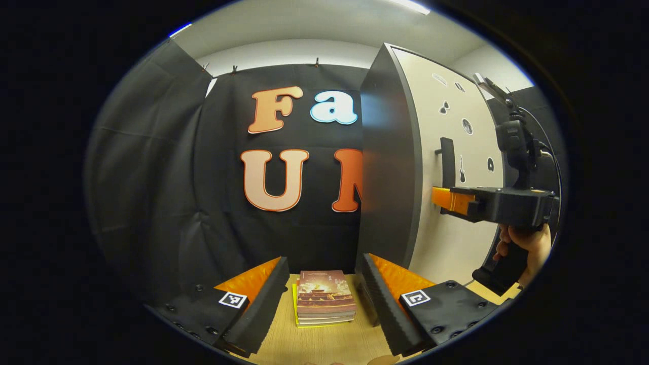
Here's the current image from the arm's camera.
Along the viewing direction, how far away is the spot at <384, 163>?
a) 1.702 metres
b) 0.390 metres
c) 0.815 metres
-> b
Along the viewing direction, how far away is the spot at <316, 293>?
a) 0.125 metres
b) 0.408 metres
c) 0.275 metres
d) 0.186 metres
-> b
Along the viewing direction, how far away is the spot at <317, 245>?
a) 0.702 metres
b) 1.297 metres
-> a
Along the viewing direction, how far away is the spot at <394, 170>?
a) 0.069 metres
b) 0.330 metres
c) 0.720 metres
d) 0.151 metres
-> b
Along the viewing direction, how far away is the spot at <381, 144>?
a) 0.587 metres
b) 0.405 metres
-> b
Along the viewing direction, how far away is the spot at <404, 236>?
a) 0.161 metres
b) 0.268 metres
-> b
